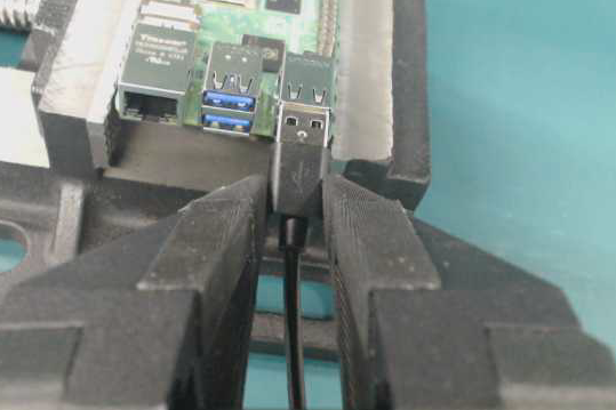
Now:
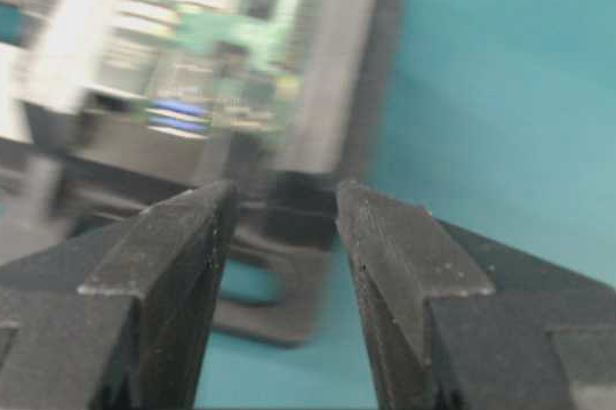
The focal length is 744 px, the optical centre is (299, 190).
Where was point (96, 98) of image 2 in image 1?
[129, 101]
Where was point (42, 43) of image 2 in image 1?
[60, 54]
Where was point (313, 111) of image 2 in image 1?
[356, 99]
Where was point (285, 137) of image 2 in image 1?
[332, 128]
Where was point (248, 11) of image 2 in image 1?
[272, 6]
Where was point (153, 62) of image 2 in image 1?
[186, 56]
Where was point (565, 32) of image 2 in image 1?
[567, 20]
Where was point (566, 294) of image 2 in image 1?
on the gripper
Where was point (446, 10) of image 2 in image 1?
[447, 9]
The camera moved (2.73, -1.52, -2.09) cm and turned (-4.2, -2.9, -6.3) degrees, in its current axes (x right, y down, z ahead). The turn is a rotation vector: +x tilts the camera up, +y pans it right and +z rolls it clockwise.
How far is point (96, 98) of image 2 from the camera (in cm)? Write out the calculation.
Same point in image 1: (129, 101)
Lens distortion: small
Without the rotation = (129, 101) rotated by (4.2, 2.9, 6.3) degrees = (180, 30)
Shift in x = 180 - 96 = 84 px
Pixels from centre = 180 - 299 = -119 px
Depth = (focal length * move right - pixels from centre * move ahead) / shift = (744 * 2.73 - (-119) * (-2.09)) / 84 = (2031.12 - 248.71) / 84 = 1782.41 / 84 = 21.2 cm
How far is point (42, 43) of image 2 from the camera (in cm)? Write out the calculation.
Same point in image 1: (60, 54)
Lens distortion: small
Without the rotation = (60, 54) rotated by (4.2, 2.9, 6.3) degrees = (116, -24)
Shift in x = 116 - 42 = 74 px
Pixels from centre = 116 - 299 = -183 px
Depth = (focal length * move right - pixels from centre * move ahead) / shift = (744 * 2.73 - (-183) * (-2.09)) / 74 = (2031.12 - 382.47) / 74 = 1648.65 / 74 = 22.3 cm
